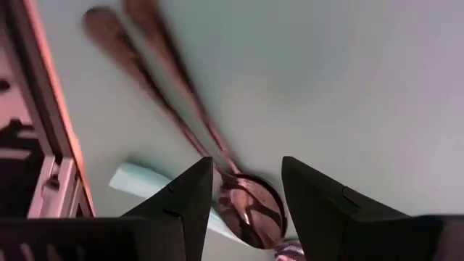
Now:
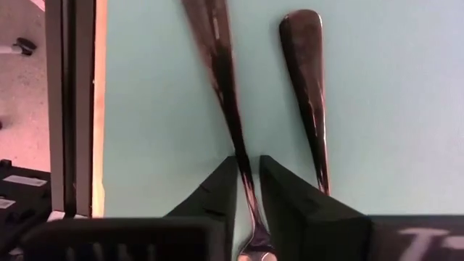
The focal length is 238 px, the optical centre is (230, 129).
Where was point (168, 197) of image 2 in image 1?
[139, 146]
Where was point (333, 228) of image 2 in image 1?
on the gripper
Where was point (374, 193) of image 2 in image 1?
[283, 135]
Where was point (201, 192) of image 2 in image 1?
on the gripper
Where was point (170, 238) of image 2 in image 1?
on the gripper
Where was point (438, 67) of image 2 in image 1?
[315, 38]
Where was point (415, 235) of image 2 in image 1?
on the gripper
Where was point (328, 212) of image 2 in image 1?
on the gripper
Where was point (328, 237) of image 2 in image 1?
on the gripper
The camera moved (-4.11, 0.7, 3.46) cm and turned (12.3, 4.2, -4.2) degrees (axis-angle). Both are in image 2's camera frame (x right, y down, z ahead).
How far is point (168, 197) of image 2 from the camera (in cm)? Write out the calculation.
In image 1: (139, 146)
Lens distortion: small
Without the rotation = (139, 146) rotated by (-12.3, -4.2, 4.2) degrees = (111, 192)
Shift in x = 111 − 168 = -57 px
Pixels from centre = 111 − 230 = -119 px
Depth = (focal length × move right − pixels from centre × move ahead) / shift = (238 × (-4.11) − (-119) × 3.46) / (-57) = (-978.18 − (-411.74)) / (-57) = -566.44 / (-57) = 9.9 cm
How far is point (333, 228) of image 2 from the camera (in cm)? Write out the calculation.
In image 1: it moves with the camera, so can't triangulate
Estimated depth ≈ 4.9 cm
